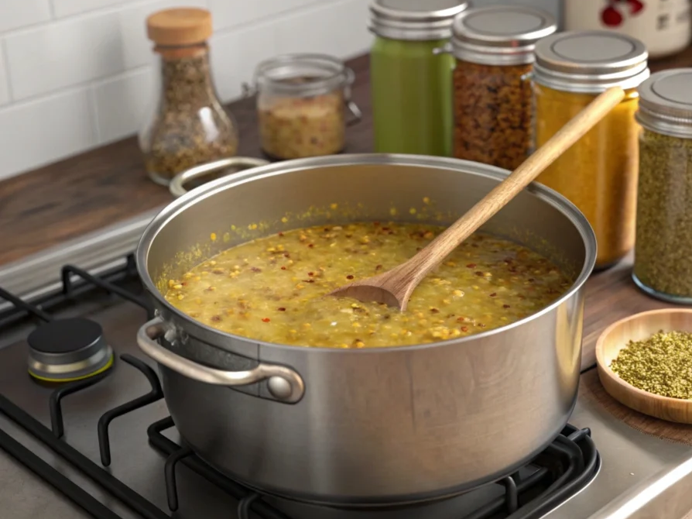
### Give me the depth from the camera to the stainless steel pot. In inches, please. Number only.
33.8

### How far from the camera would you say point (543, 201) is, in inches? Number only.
40.6

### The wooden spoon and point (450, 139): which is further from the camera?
point (450, 139)

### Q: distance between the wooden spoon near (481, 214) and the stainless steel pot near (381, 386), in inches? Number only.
7.3

